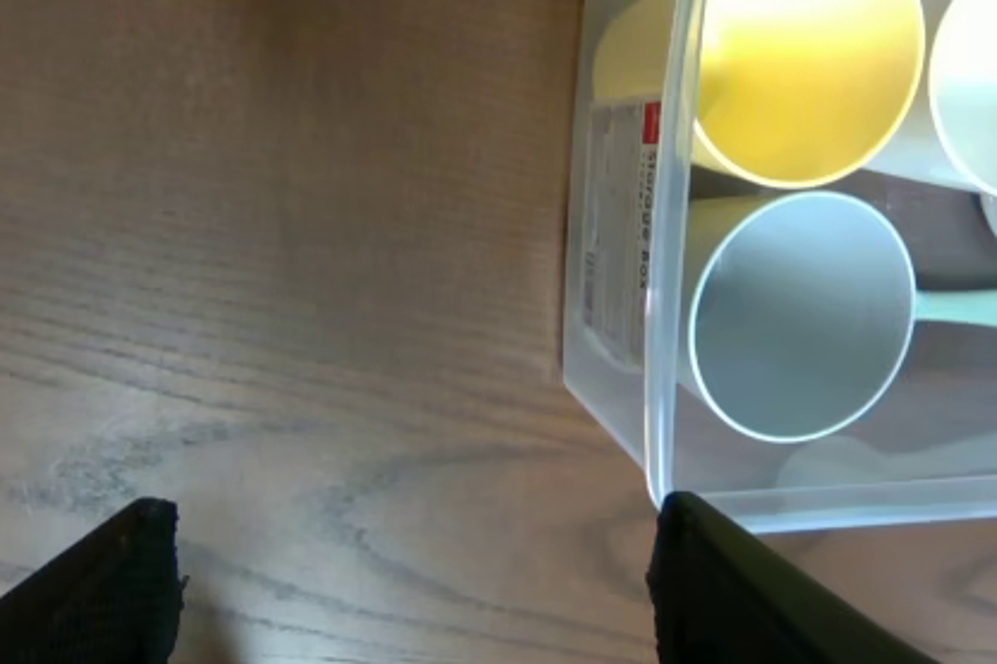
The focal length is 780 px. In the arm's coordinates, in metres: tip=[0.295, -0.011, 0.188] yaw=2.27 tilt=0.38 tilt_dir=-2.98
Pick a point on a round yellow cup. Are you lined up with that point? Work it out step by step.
Round yellow cup: at (811, 22)
Spot straight below the gripper: (288, 282)
Error right in the image ≈ 0.165 m
Error up in the image ≈ 0.092 m
Image right, in the arm's axes = (cos(yaw), sin(yaw)) = (cos(2.27), sin(2.27)) = (-0.644, 0.765)
Image up, in the arm's axes = (-sin(yaw), cos(yaw)) = (-0.765, -0.644)
Move = error right × image right + error up × image up = 0.165 × (-0.644, 0.765) + 0.092 × (-0.765, -0.644) = (-0.177, 0.067) m
Goal = tip + move = (0.295, -0.011) + (-0.177, 0.067) = (0.118, 0.056) m
Length of the move = √((-0.177)² + 0.067²) = 0.189 m
Lined up (within 0.02 m)? 0.189 ≥ 0.02, so no
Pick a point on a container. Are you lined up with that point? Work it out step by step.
Container: at (938, 454)
Spot straight below the gripper: (288, 282)
Error right in the image ≈ 0.251 m
Error up in the image ≈ -0.066 m
Image right, in the arm's axes = (cos(yaw), sin(yaw)) = (cos(2.27), sin(2.27)) = (-0.644, 0.765)
Image up, in the arm's axes = (-sin(yaw), cos(yaw)) = (-0.765, -0.644)
Move = error right × image right + error up × image up = 0.251 × (-0.644, 0.765) + (-0.066) × (-0.765, -0.644) = (-0.111, 0.235) m
Goal = tip + move = (0.295, -0.011) + (-0.111, 0.235) = (0.184, 0.224) m
Length of the move = √((-0.111)² + 0.235²) = 0.260 m
Lined up (within 0.02 m)? 0.260 ≥ 0.02, so no
